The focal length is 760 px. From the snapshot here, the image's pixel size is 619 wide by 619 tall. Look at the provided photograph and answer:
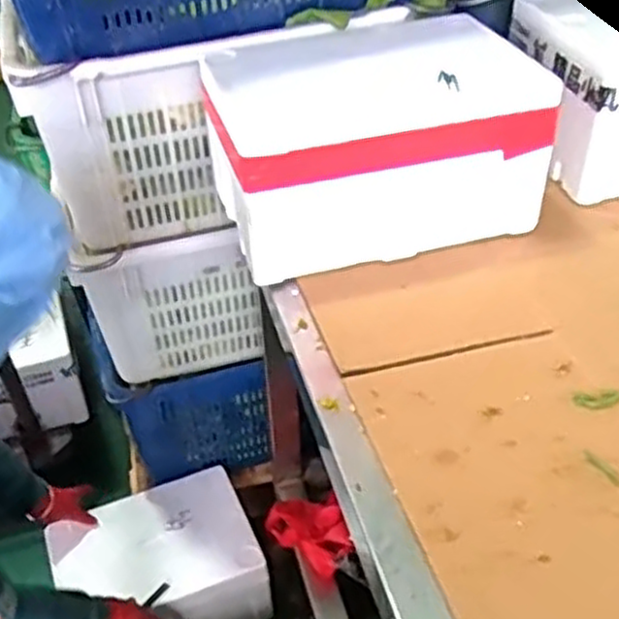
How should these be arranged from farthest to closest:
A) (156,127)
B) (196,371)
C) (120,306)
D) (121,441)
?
(121,441) > (196,371) > (120,306) > (156,127)

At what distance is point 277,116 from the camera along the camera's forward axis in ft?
2.708

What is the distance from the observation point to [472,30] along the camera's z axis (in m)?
0.937

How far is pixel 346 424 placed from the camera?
2.317ft

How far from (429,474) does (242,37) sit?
60.5 centimetres

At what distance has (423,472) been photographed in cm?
65.4

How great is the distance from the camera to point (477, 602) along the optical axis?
56.4 cm

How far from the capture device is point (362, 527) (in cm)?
63.0

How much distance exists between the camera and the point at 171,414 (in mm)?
1296

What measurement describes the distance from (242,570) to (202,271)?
49.7 centimetres

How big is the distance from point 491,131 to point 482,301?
0.597 feet

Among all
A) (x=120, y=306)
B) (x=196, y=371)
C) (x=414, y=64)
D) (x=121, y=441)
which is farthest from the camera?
(x=121, y=441)

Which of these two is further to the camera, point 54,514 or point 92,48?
point 54,514

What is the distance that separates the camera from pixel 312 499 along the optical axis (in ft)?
4.305

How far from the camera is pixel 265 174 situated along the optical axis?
0.804 meters

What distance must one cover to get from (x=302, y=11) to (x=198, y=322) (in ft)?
1.576

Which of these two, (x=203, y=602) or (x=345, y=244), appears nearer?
(x=345, y=244)

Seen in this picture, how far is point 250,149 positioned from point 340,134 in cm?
9.6

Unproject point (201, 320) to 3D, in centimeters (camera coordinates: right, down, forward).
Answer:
(-17.1, 1.8, 120.0)

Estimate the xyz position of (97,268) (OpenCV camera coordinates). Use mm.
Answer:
(-304, -59, 1083)

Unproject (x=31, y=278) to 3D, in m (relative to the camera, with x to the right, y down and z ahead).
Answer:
(-0.259, -0.029, 0.699)

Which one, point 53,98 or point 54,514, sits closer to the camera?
point 53,98

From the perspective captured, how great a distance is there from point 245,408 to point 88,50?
0.662 m
